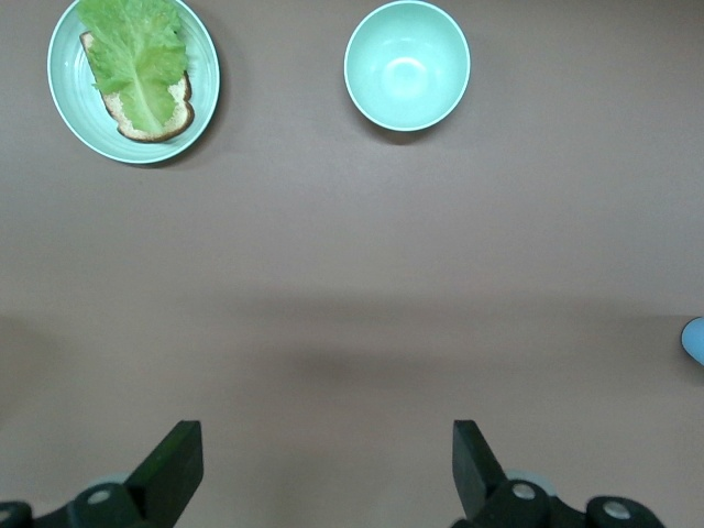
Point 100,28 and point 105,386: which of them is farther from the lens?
Point 105,386
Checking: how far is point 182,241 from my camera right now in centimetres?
54.4 cm
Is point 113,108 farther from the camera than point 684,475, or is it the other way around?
Point 684,475
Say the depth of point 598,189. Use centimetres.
52.3 cm
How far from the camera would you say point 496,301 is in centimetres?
54.6 cm
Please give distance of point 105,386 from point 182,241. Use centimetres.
23.1 cm
